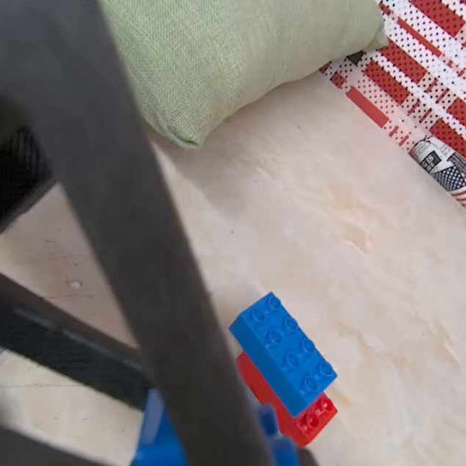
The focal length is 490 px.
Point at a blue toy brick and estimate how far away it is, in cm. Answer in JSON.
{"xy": [282, 352], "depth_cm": 30.2}
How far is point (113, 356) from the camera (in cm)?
11.7
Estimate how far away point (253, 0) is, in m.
0.41
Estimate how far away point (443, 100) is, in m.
0.62
